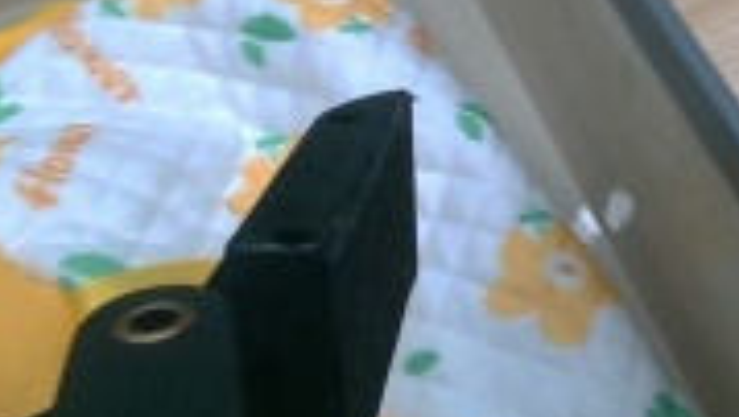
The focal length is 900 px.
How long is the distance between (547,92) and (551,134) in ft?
0.04

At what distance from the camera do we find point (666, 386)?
184mm

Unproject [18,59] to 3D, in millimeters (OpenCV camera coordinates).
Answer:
(-84, -37, 235)

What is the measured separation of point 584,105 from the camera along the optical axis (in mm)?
204

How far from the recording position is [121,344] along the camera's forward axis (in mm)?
70

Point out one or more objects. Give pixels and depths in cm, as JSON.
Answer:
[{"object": "white quilted cloth", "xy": [468, 212], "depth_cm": 19.8}, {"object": "grey bin", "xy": [633, 30], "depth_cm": 15.9}]

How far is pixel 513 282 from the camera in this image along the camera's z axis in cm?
19.0

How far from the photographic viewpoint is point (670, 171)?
6.58 inches

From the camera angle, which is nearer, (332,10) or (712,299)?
(712,299)

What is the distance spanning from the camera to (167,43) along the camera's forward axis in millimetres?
227

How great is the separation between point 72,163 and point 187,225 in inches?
1.15

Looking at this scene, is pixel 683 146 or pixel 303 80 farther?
pixel 303 80

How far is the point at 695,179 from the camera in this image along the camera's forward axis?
15.7 cm

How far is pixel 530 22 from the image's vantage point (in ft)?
0.71

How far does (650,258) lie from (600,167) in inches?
0.97

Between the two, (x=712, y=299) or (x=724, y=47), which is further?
(x=724, y=47)

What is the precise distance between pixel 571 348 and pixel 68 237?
4.25 inches

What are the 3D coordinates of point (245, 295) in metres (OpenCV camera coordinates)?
(-0.009, 0.007, 0.076)
